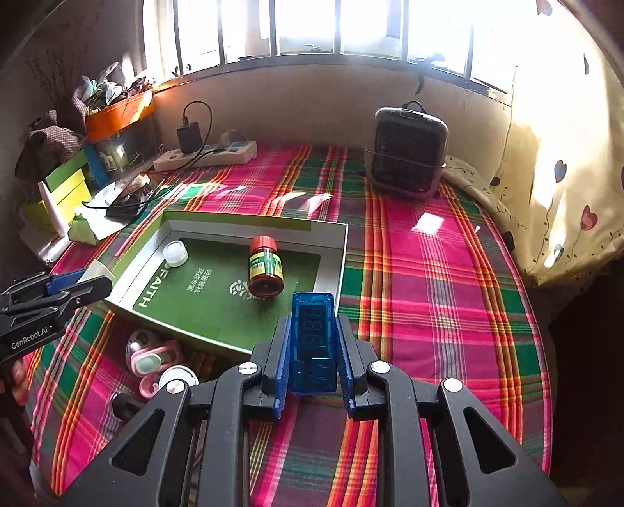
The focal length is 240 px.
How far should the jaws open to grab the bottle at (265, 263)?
2.9 centimetres
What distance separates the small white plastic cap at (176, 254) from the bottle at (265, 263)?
11.7 centimetres
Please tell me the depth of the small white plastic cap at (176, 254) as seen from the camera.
24.3 centimetres
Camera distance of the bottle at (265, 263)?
21.1 centimetres
